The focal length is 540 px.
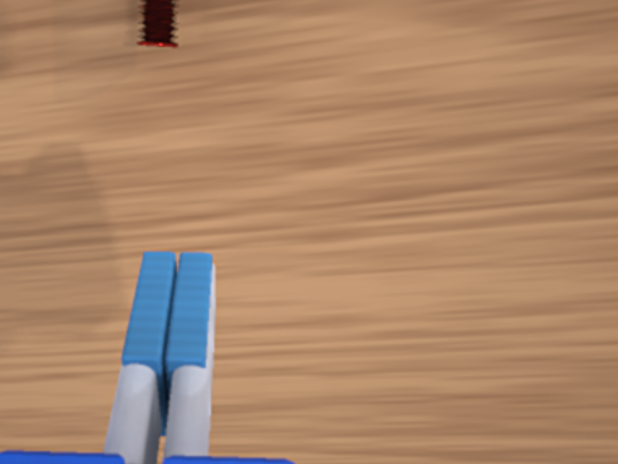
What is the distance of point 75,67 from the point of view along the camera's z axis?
20.3 cm

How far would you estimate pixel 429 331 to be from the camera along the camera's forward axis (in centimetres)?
24.5

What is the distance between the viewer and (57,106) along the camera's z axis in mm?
208

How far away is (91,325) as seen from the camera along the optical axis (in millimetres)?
242

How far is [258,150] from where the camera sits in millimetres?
216
